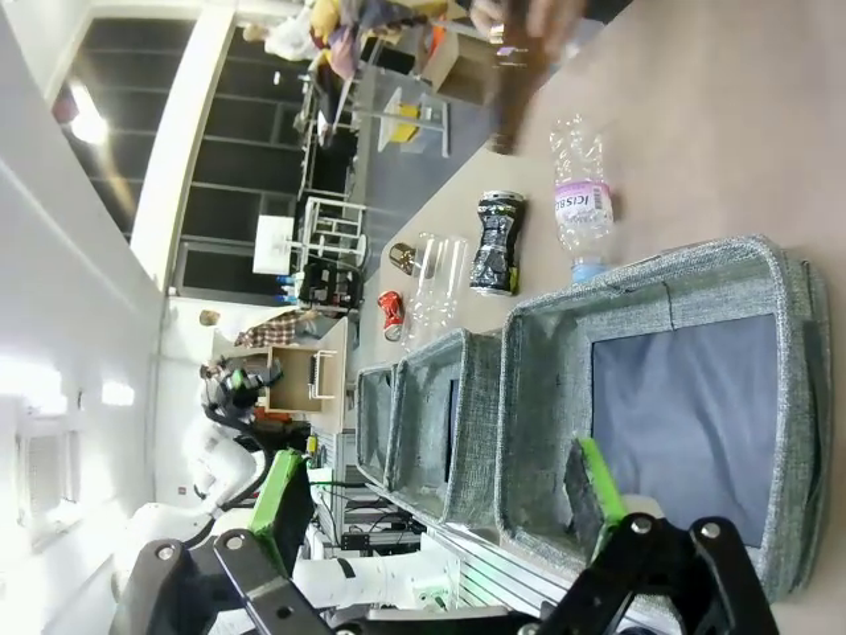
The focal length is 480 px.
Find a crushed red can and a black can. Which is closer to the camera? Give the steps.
Crushed red can: at (389, 300), depth ≈ 106.8 cm
Black can: at (495, 274), depth ≈ 58.6 cm
Comparison: 58.6 < 106.8
Closer to the camera: black can
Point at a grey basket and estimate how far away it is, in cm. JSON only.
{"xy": [732, 278], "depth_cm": 28.9}
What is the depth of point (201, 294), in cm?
550.9
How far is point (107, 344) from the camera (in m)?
3.593
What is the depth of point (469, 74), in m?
2.203
